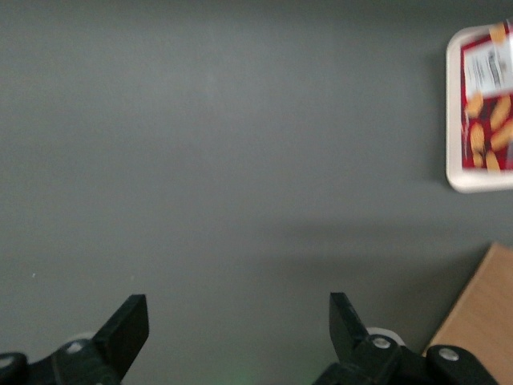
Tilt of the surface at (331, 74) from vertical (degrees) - 90°
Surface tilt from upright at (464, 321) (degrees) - 2°
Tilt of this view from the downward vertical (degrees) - 9°
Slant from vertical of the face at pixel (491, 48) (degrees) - 65°
